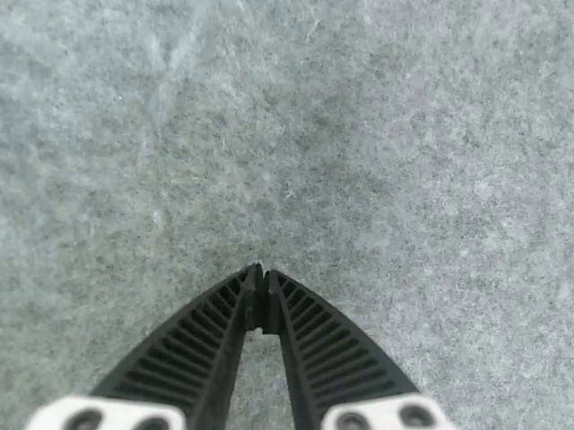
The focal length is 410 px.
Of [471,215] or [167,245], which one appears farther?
[471,215]

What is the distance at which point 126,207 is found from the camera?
134 millimetres

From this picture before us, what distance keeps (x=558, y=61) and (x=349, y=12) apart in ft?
0.377

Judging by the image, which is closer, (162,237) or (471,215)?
(162,237)

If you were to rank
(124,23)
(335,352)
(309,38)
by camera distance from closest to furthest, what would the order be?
(335,352), (124,23), (309,38)

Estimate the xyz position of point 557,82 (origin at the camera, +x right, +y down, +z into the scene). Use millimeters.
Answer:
(135, -63, 201)

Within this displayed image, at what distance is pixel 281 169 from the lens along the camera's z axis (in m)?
0.152

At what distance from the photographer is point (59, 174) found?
12.9 cm

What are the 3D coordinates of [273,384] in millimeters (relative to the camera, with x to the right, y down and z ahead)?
(-3, 60, 140)

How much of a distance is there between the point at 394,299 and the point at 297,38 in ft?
0.360

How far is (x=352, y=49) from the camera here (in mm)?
168

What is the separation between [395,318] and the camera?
0.523ft

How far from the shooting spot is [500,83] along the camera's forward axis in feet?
0.621

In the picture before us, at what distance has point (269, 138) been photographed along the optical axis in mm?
152

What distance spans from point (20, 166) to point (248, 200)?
72mm

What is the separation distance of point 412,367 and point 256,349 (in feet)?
0.209

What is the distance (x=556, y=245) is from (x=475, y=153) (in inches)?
2.32

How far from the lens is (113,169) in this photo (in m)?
0.134

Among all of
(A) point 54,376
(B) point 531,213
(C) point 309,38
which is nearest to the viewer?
(A) point 54,376

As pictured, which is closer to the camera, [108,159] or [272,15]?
[108,159]

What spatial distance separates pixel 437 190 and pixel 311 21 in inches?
3.40

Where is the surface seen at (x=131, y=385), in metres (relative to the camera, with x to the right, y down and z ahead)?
(-0.030, 0.035, 0.081)

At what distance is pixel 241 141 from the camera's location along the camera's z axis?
0.148m
